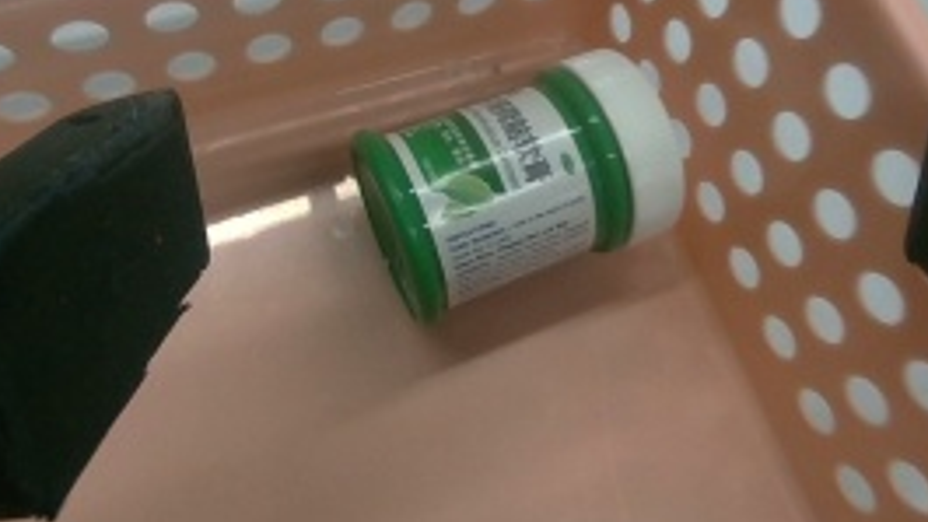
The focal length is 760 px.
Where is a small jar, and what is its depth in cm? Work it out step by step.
Position in the image: (530, 176)
Edges: (494, 100), (552, 262)
Apparent span = √((552 − 494)² + (262 − 100)²) = 172 px
Real span ≈ 3.2 cm
Depth = focal length × real span / apparent span = 760 × 3.2 / 172 = 14.1 cm
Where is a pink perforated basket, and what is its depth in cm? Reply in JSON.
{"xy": [716, 411], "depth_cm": 16.2}
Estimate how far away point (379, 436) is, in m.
0.149
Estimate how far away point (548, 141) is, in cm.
13.8
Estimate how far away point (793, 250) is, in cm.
13.9
